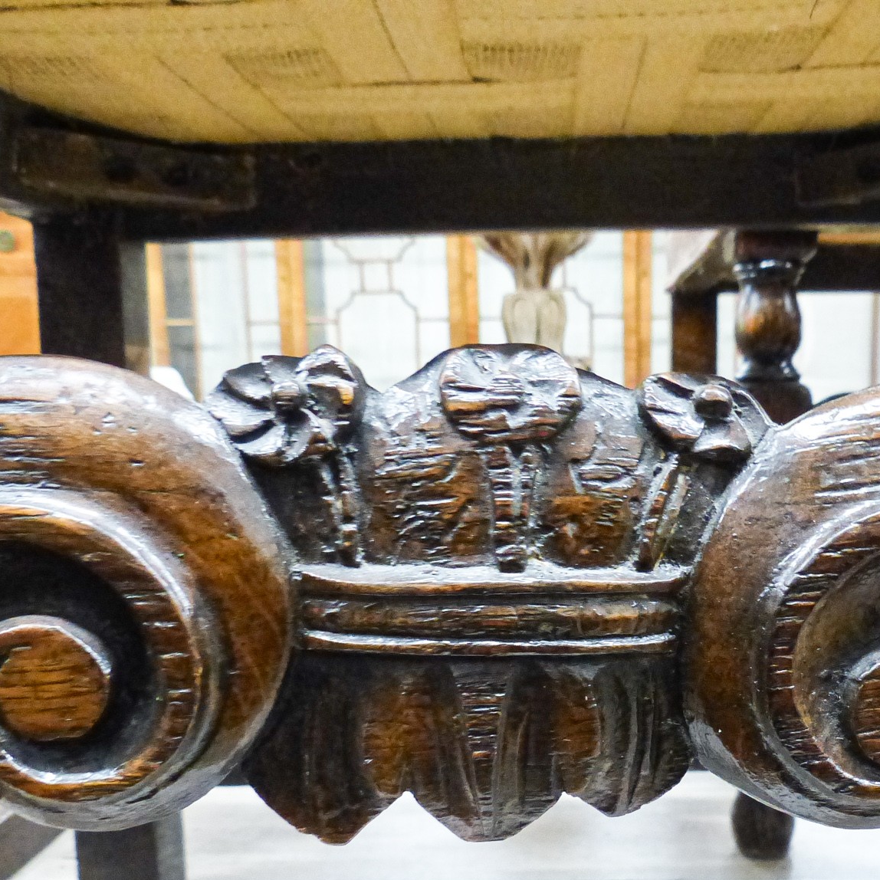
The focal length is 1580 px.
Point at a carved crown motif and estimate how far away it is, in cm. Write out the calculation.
Position in the image: (488, 457)
Edge pixels: (238, 448), (733, 467)
Apparent size = √((733 − 238)² + (467 − 448)²) = 495 px
Actual size ≈ 12.0 cm
Distance = focal length × actual size / apparent size = 1580 × 12.0 / 495 = 38.3 cm
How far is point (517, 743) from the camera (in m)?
0.39
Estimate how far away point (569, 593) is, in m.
0.38
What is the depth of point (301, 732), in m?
0.40
